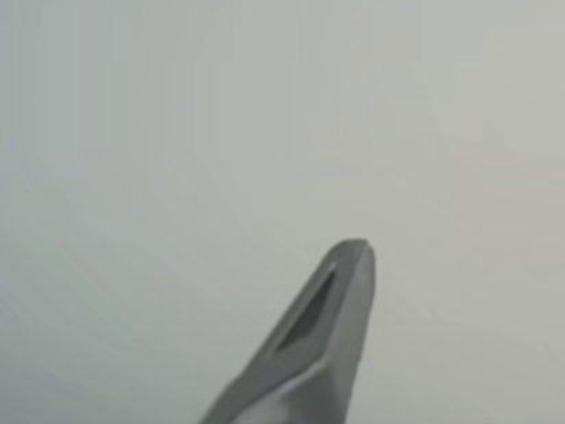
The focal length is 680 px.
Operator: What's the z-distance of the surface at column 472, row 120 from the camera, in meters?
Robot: approximately 0.406 meters
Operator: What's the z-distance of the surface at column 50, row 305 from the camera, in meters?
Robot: approximately 0.508 meters
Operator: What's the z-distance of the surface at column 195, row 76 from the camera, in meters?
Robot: approximately 0.427 meters
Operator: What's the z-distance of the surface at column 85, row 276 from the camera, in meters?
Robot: approximately 0.495 meters
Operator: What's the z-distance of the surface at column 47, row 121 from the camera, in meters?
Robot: approximately 0.455 meters
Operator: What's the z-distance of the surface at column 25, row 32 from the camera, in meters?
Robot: approximately 0.434 meters
